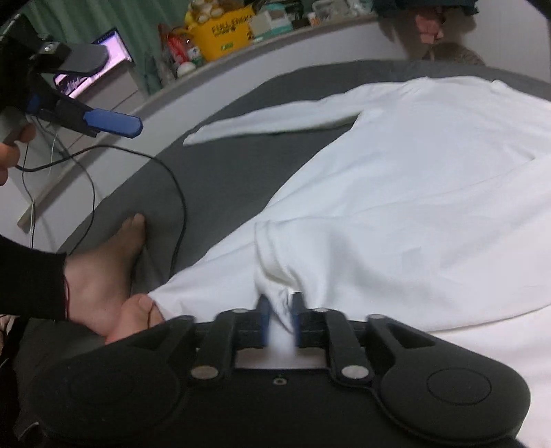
Q: Could you estimate how far the point at <351, 172> is from the camera?
A: Approx. 20.0 cm
Q: Straight-line distance, the point at <351, 172> to the point at <216, 233>?
A: Approx. 14.2 cm
Q: Tell me how far into the scene the point at <277, 112> sits, measured from the camera.
A: Approx. 43.5 cm
Q: Which one is farther, camera-wise: the point at <427, 351> or the point at <496, 210>?
A: The point at <496, 210>
Q: Distance of the point at <133, 49> from camera < 220 cm? Answer yes or no.
A: Yes
Q: I want to know how far the point at <277, 112> is from the point at <375, 271>.
A: Approx. 39.9 cm
